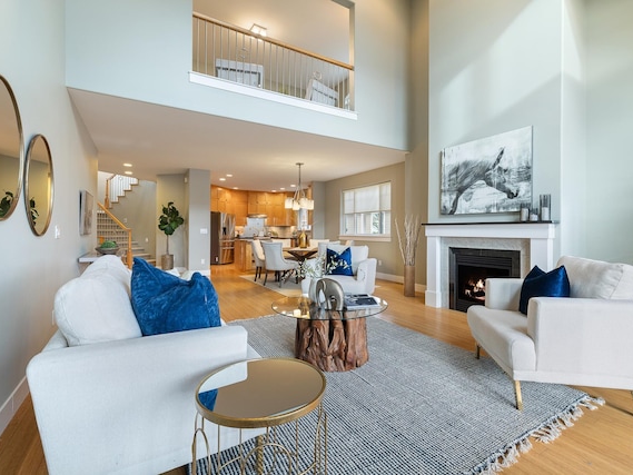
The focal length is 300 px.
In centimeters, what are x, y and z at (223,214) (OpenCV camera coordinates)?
(-310, -78, 1010)

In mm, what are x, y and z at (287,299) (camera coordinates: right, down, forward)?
(-282, 616, 2982)

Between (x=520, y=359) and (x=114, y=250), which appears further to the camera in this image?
(x=114, y=250)

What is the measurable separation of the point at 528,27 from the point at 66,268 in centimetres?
595

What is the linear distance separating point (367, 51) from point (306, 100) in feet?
5.55

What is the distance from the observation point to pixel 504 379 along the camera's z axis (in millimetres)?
2231

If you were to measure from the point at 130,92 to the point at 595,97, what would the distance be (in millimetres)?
5445

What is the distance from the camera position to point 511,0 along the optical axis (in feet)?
12.0

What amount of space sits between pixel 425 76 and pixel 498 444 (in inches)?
221

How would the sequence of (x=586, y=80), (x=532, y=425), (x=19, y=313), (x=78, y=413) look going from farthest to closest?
(x=586, y=80) → (x=19, y=313) → (x=532, y=425) → (x=78, y=413)

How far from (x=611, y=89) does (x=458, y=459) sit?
4.28 meters

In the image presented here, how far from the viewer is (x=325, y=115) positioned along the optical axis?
4751 millimetres

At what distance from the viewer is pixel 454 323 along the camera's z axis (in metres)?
3.70

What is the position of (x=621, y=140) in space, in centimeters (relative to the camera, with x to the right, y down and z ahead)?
(339, -108, 324)

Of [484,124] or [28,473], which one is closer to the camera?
[28,473]

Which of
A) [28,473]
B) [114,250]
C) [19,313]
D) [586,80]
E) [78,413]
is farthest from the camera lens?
[114,250]

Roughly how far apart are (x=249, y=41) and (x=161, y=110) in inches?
130

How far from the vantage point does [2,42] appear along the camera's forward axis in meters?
1.83

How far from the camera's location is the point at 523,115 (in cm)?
353

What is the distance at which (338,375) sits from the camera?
92.7 inches

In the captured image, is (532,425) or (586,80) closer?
(532,425)

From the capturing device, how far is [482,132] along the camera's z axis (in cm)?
396

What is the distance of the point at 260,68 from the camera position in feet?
15.6
